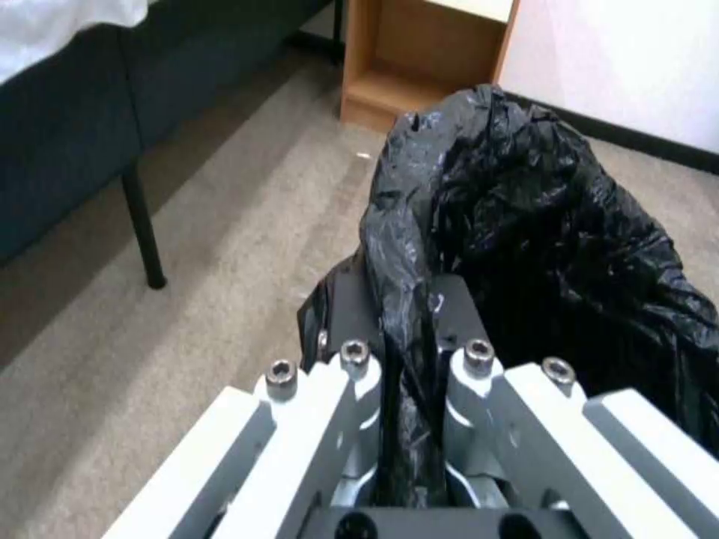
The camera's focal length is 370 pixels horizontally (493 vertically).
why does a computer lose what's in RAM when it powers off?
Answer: Ordinary RAM is volatile, so it needs constant power to hold its data.
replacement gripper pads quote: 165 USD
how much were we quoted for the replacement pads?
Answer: The quote was 165 USD.
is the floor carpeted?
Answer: yes, looks like beige carpet
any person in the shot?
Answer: No, there's nobody in view.
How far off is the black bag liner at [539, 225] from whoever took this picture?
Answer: ~16.6 centimeters
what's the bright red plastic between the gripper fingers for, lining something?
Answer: it's black, not red
